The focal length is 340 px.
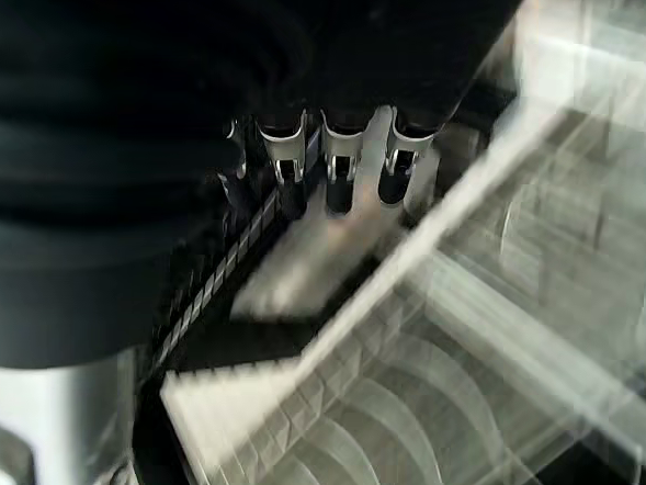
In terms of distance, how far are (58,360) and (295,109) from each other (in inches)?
3.57

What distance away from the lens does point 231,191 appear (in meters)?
0.263

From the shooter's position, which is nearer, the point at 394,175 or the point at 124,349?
the point at 124,349

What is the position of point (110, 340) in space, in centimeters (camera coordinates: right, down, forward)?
(-4.1, 1.9, 6.5)

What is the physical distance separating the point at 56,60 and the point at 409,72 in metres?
0.064

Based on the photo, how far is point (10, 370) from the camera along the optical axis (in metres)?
0.058

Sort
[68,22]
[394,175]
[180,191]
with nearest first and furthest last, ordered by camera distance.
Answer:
[68,22], [180,191], [394,175]

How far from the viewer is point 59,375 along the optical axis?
2.43 inches

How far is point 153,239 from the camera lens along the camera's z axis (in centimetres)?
6.0

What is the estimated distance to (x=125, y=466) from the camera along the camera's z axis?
0.094 metres

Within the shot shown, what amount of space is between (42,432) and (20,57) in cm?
7.2

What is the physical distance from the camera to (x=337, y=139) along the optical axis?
0.152 meters

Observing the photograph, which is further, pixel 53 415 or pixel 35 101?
pixel 53 415

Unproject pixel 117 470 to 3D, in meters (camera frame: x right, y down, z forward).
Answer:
(-0.056, 0.062, 0.090)

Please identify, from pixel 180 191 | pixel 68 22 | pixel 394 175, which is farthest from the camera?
pixel 394 175

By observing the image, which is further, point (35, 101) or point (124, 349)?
point (124, 349)

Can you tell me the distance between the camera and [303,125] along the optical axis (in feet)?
0.460

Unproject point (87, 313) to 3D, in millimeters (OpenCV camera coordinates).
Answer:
(-41, 12, 59)

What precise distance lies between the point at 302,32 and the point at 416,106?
0.141 feet

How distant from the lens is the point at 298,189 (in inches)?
7.34

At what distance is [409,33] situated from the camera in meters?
0.067

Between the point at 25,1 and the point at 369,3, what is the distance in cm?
4.8
